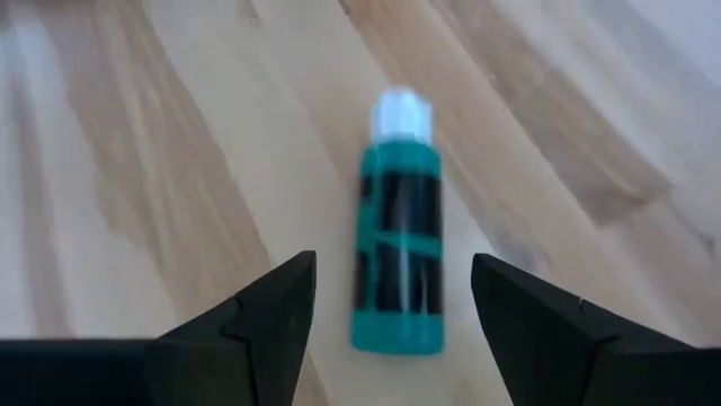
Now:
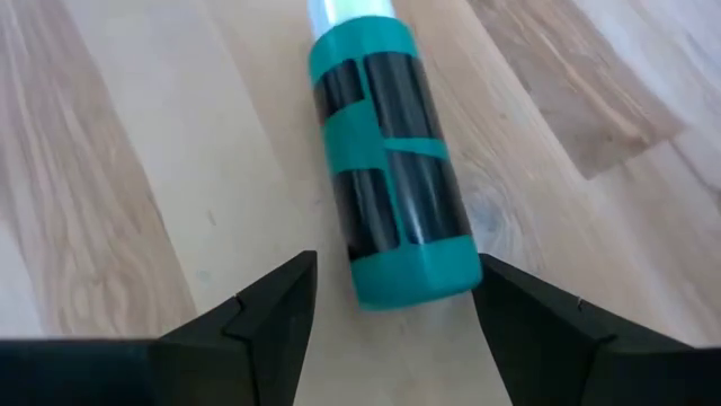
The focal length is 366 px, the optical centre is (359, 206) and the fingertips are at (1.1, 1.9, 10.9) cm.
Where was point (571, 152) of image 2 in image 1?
[585, 207]
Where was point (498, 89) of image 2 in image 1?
[524, 158]
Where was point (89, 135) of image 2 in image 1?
[201, 170]
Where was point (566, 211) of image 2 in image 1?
[583, 253]
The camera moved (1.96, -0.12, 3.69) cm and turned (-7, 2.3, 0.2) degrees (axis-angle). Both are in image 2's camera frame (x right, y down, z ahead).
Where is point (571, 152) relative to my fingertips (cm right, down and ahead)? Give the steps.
Match in image 1: (585, 207)
Lens distortion: small
Corrected for the turn = (585, 207) rotated by (7, -2.3, -0.2) degrees = (567, 162)
Disparity in y = 162 - 152 = 10 px
Pixels from centre = 162 - 206 = -44 px
Depth = (focal length · move down - pixels from centre · move ahead) / disparity = (366 · (-0.12) - (-44) · 3.69) / 10 = (-43.92 - (-162.36)) / 10 = 118.44 / 10 = 11.8 cm
Right of the camera = (x - centre x) · depth / focal length = (571 - 359) · 11.8 / 366 = 6.8 cm
Down from the camera = (y - centre y) · depth / focal length = (152 - 206) · 11.8 / 366 = -1.7 cm
Offset = (right, down, depth) - fingertips = (6.8, -1.7, 11.8) - (1.1, 1.9, 10.9) = (5.7, -3.6, 0.9) cm
Would closing now pinch that exact spot? no
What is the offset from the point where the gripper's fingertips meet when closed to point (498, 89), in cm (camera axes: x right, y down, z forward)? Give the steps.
Match in image 1: (524, 158)
Lens distortion: small
Corrected for the turn = (524, 158) rotated by (7, -2.3, -0.2) degrees = (510, 112)
Disparity in y = 112 - 89 = 23 px
Pixels from centre = 112 - 206 = -94 px
Depth = (focal length · move down - pixels from centre · move ahead) / disparity = (366 · (-0.12) - (-94) · 3.69) / 23 = (-43.92 - (-346.86)) / 23 = 302.94 / 23 = 13.2 cm
Right of the camera = (x - centre x) · depth / focal length = (498 - 359) · 13.2 / 366 = 5.0 cm
Down from the camera = (y - centre y) · depth / focal length = (89 - 206) · 13.2 / 366 = -4.2 cm
Offset = (right, down, depth) - fingertips = (5.0, -4.2, 13.2) - (1.1, 1.9, 10.9) = (3.9, -6.1, 2.3) cm
Would closing now pinch that exact spot? no
